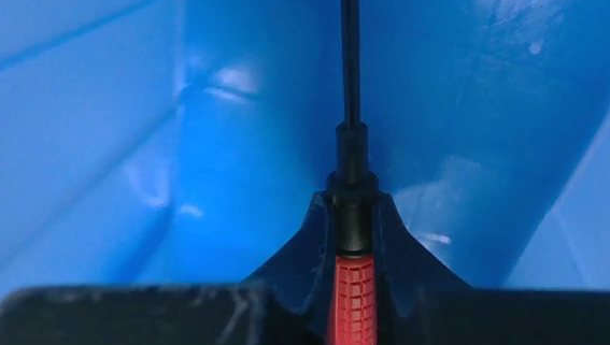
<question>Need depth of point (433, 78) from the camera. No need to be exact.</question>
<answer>136 mm</answer>
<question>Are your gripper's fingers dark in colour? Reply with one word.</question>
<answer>Yes</answer>
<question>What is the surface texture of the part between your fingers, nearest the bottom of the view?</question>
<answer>It has a raised grid-like pattern of small rectangles.</answer>
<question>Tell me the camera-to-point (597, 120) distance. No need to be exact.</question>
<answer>130 mm</answer>
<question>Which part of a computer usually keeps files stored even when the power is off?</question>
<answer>The hard drive or SSD</answer>
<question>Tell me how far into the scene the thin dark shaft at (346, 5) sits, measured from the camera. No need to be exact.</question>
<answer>122 mm</answer>
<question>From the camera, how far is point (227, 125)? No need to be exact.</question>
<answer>161 mm</answer>
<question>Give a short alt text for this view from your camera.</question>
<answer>Gripper holding a tool over blue plastic</answer>
